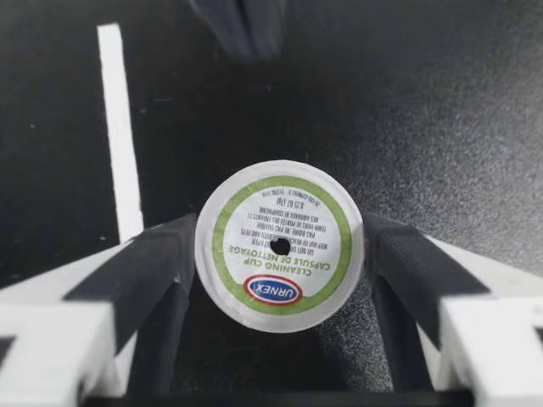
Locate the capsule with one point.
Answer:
[280, 244]

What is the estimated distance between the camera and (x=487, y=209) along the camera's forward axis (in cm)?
19.1

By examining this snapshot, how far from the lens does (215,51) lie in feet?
0.664

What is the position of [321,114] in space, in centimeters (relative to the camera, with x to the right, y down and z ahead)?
(1.2, -3.2, 19.7)

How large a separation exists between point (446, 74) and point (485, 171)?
0.039 meters

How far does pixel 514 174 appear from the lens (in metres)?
0.192

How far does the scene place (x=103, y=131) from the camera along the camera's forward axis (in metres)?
0.198

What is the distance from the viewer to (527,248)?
0.188 m

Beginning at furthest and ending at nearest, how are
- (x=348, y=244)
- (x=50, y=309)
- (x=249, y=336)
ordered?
(x=249, y=336) → (x=348, y=244) → (x=50, y=309)

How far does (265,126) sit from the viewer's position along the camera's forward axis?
7.75 inches

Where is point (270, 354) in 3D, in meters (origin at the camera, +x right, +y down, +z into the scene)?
(-0.006, 0.052, 0.184)

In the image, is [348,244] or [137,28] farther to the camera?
[137,28]

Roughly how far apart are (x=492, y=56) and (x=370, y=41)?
4.5cm

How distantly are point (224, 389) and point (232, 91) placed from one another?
105mm

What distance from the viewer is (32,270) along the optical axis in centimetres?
19.1

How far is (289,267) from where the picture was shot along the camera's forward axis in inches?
5.07

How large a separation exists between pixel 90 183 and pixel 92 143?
0.049ft
